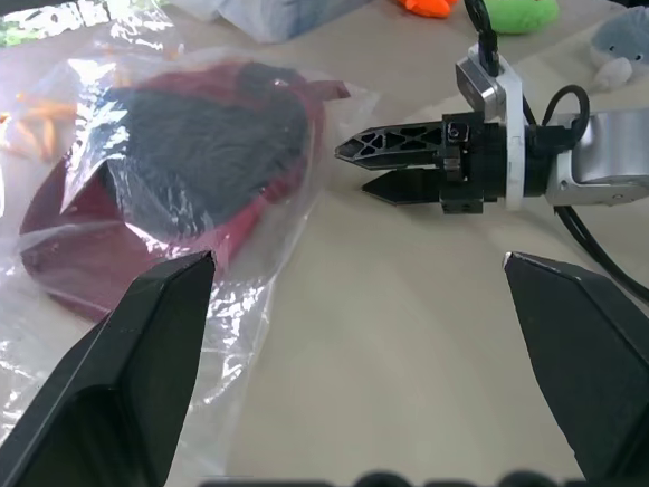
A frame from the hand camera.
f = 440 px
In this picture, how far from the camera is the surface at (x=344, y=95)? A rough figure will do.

It's 0.39 metres away.

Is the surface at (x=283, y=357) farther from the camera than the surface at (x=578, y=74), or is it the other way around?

Farther: the surface at (x=578, y=74)

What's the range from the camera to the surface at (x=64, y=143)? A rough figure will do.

0.33 metres from the camera.

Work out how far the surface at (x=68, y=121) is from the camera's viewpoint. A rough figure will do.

The camera is 0.35 metres from the surface at (x=68, y=121).

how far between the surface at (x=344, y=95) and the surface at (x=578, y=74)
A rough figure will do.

I get 0.24 metres.

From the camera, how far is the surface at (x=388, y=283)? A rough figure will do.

I'd estimate 0.30 metres.

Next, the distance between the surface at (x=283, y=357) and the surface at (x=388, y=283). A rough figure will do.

The distance is about 0.09 metres.

